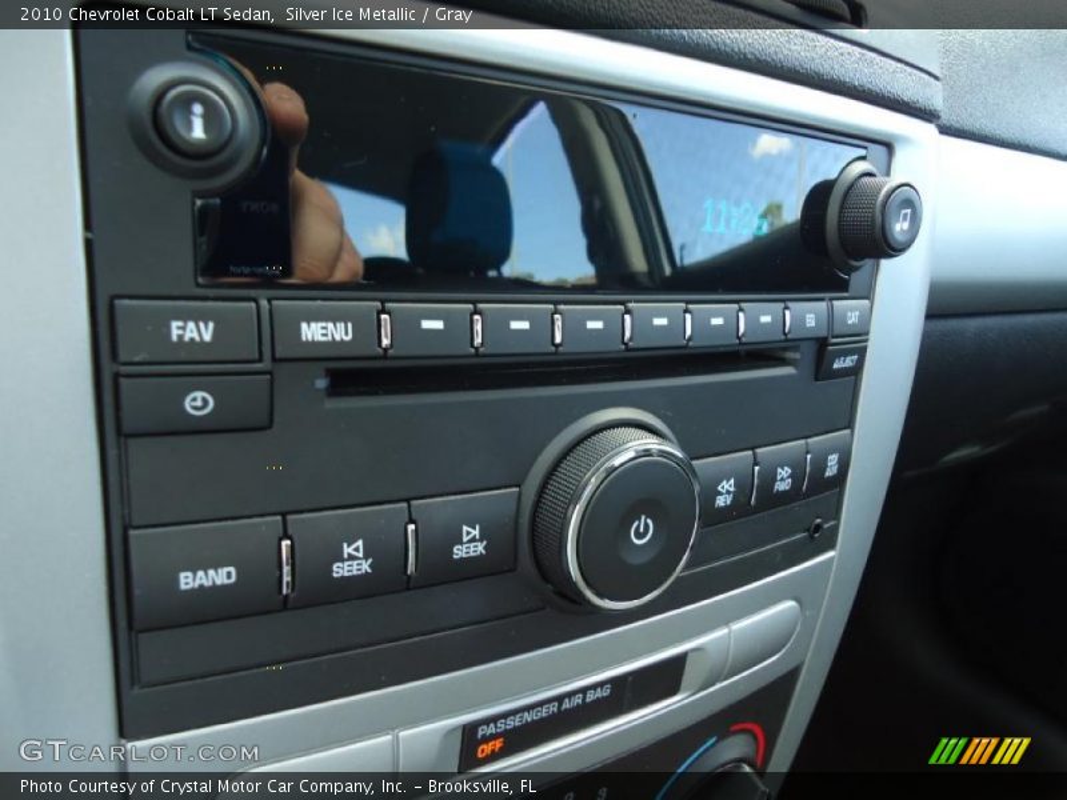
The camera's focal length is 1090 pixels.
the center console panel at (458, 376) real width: 17.8 cm
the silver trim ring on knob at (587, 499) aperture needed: 4.3 cm
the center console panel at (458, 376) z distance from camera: 26.0 cm
